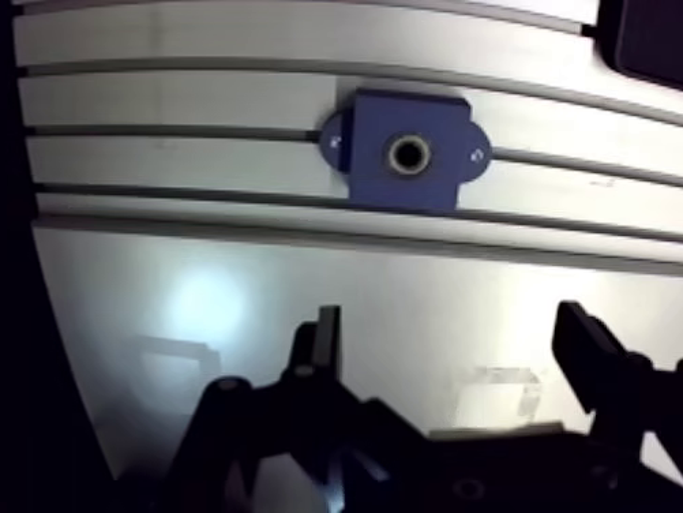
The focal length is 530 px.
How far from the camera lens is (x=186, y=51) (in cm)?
33.0

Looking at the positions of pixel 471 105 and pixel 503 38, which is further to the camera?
pixel 471 105

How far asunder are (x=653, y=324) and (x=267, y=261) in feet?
1.13

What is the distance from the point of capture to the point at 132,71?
33.9cm

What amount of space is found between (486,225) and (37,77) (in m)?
0.37

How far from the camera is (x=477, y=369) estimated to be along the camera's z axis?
1.453 feet

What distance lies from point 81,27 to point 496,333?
16.05 inches

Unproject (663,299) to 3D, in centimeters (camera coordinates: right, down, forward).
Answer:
(28.3, 3.7, 39.8)

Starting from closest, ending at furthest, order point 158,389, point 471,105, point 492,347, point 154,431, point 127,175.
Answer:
point 471,105 < point 127,175 < point 492,347 < point 158,389 < point 154,431

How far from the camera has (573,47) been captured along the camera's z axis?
12.32 inches

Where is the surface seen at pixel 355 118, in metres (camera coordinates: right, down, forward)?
(0.008, -0.088, 0.327)

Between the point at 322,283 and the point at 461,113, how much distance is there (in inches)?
6.59

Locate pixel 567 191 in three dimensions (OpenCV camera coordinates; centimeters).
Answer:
(17.1, -4.9, 36.8)

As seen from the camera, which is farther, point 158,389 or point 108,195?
point 158,389

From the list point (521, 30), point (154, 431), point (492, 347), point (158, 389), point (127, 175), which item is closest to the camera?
point (521, 30)

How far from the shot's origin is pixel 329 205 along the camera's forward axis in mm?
389

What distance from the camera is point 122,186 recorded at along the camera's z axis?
0.39 metres

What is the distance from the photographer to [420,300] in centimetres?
41.0

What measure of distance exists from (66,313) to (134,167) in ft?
0.53

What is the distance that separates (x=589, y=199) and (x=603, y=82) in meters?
0.09

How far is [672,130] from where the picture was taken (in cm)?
33.5

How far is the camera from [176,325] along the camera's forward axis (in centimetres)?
43.2

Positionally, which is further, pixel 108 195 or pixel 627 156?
pixel 108 195
